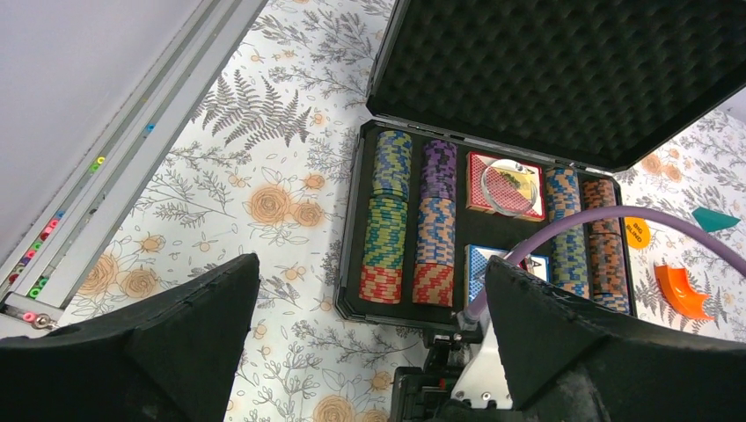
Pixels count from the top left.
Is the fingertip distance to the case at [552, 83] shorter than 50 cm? Yes
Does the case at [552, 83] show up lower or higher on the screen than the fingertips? Higher
